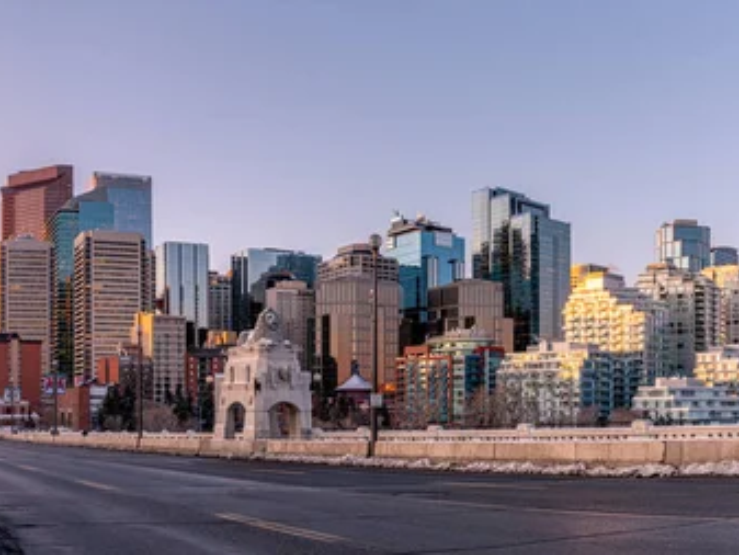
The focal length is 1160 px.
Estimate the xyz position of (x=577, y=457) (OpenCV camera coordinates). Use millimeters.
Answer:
(4870, 4225, 27724)

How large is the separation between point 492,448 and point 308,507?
41.5ft

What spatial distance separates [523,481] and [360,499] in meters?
5.16

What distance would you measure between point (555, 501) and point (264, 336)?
3462 cm

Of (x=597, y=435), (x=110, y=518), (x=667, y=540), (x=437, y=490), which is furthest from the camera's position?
(x=597, y=435)

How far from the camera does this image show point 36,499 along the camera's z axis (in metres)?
23.3

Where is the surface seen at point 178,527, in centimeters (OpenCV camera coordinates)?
(-273, 358, 1649)

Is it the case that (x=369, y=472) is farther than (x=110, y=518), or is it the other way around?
(x=369, y=472)

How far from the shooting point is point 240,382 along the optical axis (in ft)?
174

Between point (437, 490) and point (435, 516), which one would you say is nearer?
point (435, 516)

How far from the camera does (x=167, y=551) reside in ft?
44.8

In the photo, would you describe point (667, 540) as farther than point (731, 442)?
No

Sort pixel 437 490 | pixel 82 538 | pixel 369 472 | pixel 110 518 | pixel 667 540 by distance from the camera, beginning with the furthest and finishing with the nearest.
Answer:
pixel 369 472 > pixel 437 490 > pixel 110 518 > pixel 82 538 > pixel 667 540

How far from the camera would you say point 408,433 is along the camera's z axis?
59017 millimetres

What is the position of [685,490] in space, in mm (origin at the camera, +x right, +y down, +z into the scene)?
(5268, 3564, 19904)

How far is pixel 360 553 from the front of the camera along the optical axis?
12.9 m

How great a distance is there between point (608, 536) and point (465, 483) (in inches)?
452

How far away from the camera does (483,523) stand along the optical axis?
1592 cm

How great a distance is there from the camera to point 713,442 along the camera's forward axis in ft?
79.1

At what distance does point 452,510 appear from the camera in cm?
1806

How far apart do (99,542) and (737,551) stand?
7.84 m

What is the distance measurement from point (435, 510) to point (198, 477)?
1414 cm

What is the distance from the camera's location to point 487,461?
101 feet
